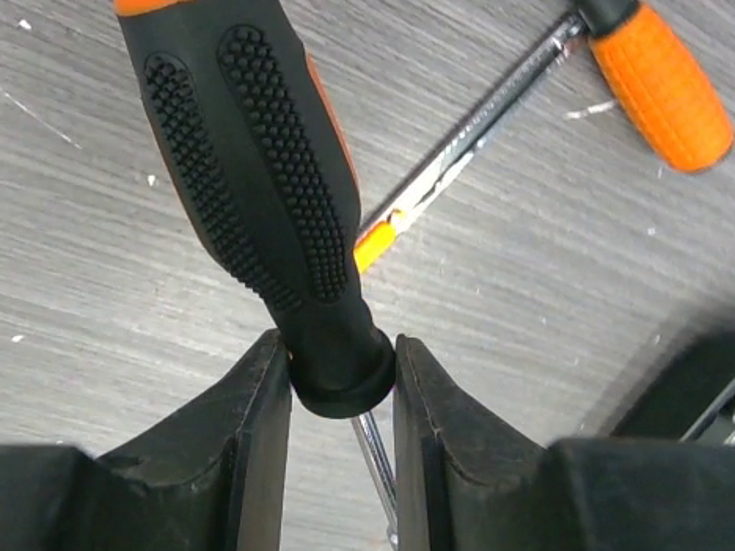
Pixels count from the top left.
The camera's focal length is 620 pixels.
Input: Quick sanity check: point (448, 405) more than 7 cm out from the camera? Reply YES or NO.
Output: YES
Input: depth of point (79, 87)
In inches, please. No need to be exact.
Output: About 7 in from the camera.
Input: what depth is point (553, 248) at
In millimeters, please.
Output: Looks like 247 mm.
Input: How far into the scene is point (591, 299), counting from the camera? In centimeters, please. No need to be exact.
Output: The camera is 26 cm from point (591, 299).
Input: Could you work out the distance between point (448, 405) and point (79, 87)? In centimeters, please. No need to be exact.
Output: That's roughly 15 cm.
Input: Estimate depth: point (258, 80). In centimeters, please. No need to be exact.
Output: Roughly 9 cm.
